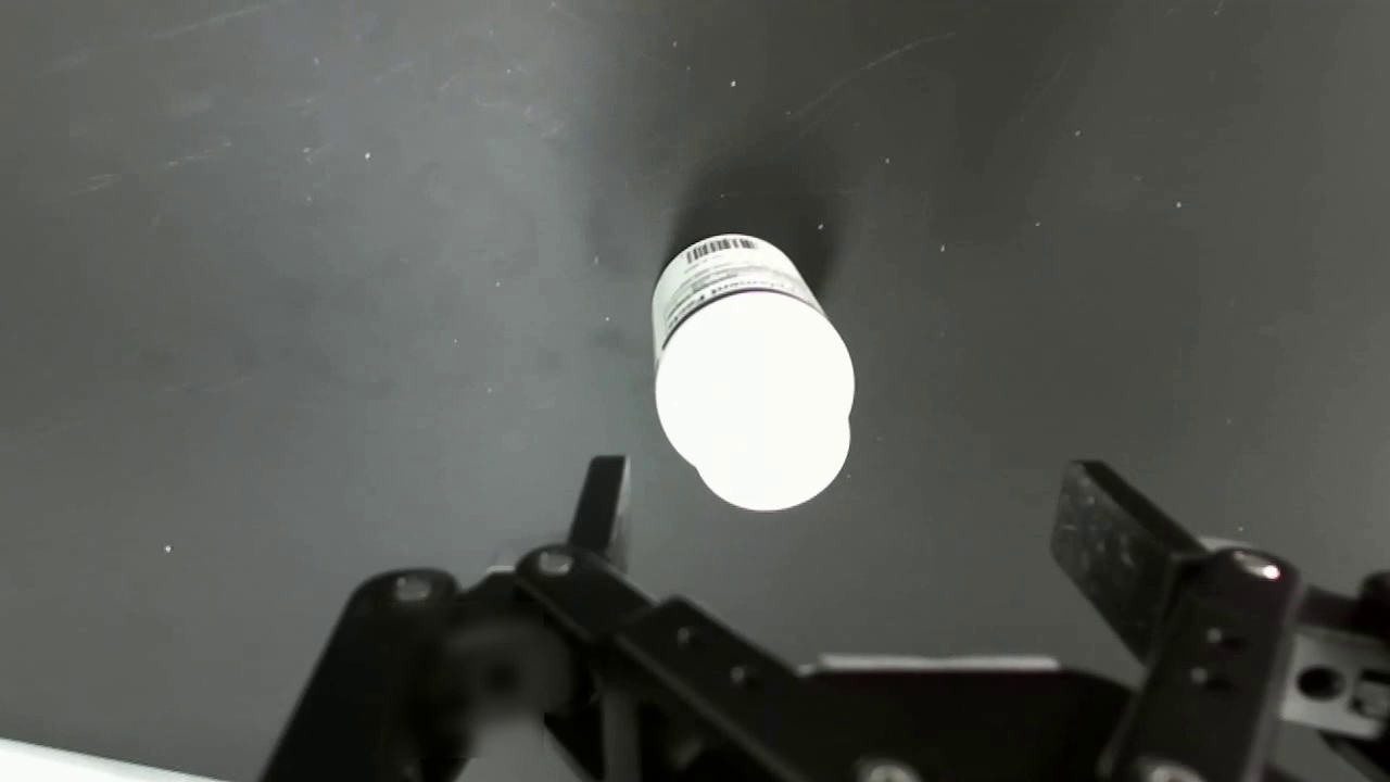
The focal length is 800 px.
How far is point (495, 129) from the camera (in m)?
0.258
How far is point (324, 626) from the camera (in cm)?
33.8
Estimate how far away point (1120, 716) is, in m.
0.082
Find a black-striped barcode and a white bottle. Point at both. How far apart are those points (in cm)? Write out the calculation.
Black-striped barcode: at (711, 246), depth ≈ 26.5 cm
White bottle: at (755, 370), depth ≈ 20.7 cm
Difference in the image plane ≈ 4.5 cm
Depth difference = 26.5 - 20.7 = 5.8 cm
Straight-line distance = √(difference in the image plane² + depth difference²) = √(4.5² + 5.8²) = 7.3 cm
